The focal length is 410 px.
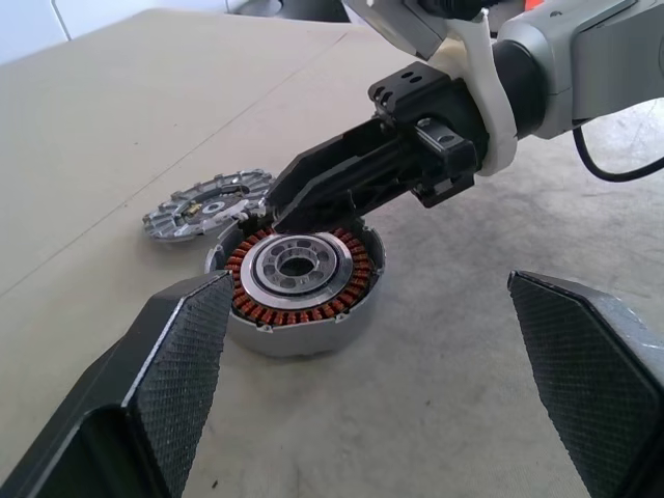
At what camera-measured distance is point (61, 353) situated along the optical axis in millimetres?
202

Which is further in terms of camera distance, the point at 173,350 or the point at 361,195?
the point at 361,195

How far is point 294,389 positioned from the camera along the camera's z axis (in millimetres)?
183

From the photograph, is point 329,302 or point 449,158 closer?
point 449,158

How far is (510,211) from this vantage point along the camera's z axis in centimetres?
27.1

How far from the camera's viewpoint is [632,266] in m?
0.228

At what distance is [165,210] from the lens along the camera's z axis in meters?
0.278

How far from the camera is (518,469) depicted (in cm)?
15.4

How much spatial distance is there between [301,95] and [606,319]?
1.328 ft

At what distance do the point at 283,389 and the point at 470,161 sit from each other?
12.6 cm

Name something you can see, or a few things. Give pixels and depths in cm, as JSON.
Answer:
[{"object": "motor housing", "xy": [302, 280], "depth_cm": 20.5}]

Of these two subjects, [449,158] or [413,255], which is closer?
[449,158]

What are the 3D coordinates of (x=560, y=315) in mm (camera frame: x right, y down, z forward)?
(46, 13, 80)

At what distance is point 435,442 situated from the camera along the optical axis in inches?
6.41

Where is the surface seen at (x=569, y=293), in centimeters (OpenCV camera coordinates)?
(4.6, 0.8, 7.9)

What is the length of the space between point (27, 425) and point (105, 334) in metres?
0.050

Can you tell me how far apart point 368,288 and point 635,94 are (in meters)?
0.154

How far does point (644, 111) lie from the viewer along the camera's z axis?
0.358 m
